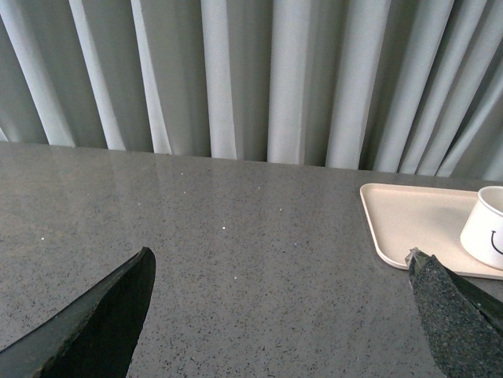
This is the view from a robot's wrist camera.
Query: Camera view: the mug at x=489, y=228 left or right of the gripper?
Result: Right.
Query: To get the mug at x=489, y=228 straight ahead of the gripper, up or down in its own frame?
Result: Down.
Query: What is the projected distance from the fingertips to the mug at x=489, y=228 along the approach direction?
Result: 0.24 m.
